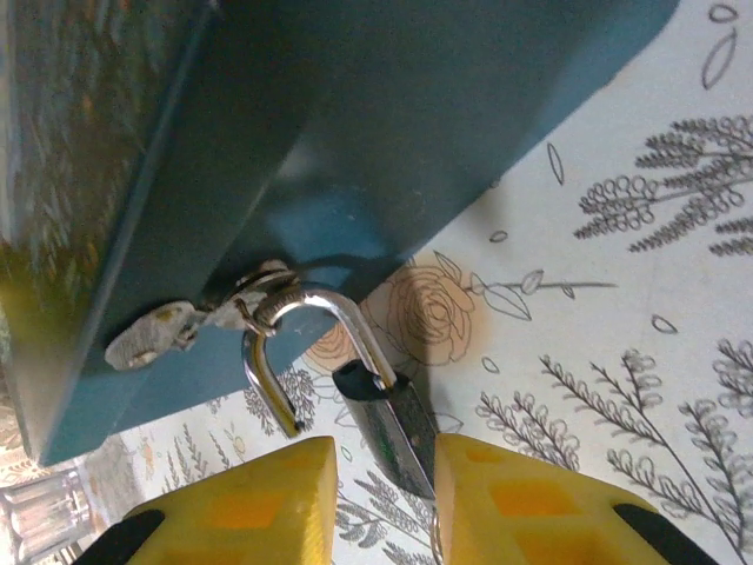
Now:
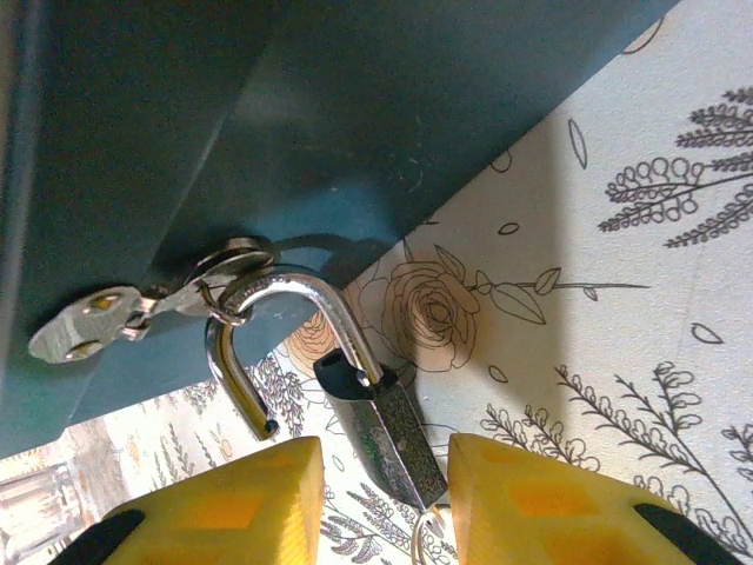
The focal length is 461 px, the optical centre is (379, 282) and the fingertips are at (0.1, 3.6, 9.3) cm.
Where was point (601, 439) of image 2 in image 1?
[580, 420]
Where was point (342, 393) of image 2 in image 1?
[359, 396]
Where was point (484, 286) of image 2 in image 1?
[477, 287]
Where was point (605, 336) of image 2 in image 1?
[581, 328]
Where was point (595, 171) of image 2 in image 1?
[571, 187]
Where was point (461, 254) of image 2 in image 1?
[458, 259]
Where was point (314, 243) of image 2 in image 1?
[335, 263]
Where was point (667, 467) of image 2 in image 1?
[635, 442]
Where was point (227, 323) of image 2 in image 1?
[261, 333]
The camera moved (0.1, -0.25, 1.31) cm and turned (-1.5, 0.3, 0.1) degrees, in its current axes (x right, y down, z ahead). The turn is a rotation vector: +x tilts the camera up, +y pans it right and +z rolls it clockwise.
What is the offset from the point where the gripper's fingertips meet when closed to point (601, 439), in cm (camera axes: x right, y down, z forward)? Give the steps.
Same point in image 1: (580, 420)
Lens distortion: small
With the camera's turn undone = (580, 420) rotated by (1.5, -0.3, -0.1) degrees = (576, 406)
Parallax in y = 406 - 439 = -33 px
Pixels from centre = 406 - 282 = 124 px
Depth = (focal length · move down - pixels from centre · move ahead) / parallax = (461 · (-0.25) - 124 · 1.31) / (-33) = (-115.25 - 162.44) / (-33) = -277.69 / (-33) = 8.4 cm
Right of the camera = (x - centre x) · depth / focal length = (601 - 379) · 8.4 / 461 = 4.0 cm
Down from the camera = (y - centre y) · depth / focal length = (439 - 282) · 8.4 / 461 = 2.9 cm
From the fingertips = (right, down, depth) - fingertips = (4.0, 2.9, 8.4) - (0.1, 3.6, 9.3) = (3.9, -0.7, -0.9) cm
Between the fingers? maybe
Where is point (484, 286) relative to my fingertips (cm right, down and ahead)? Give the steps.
Same point in image 1: (477, 287)
Lens distortion: small
With the camera's turn undone = (477, 287) rotated by (1.5, -0.3, -0.1) degrees = (474, 275)
Parallax in y = 275 - 286 = -11 px
Pixels from centre = 275 - 282 = -7 px
Depth = (focal length · move down - pixels from centre · move ahead) / parallax = (461 · (-0.25) - (-7) · 1.31) / (-11) = (-115.25 - (-9.17)) / (-11) = -106.08 / (-11) = 9.6 cm
Right of the camera = (x - centre x) · depth / focal length = (484 - 379) · 9.6 / 461 = 2.2 cm
Down from the camera = (y - centre y) · depth / focal length = (286 - 282) · 9.6 / 461 = 0.1 cm
From the fingertips = (right, down, depth) - fingertips = (2.2, 0.1, 9.6) - (0.1, 3.6, 9.3) = (2.1, -3.5, 0.3) cm
Between the fingers? no
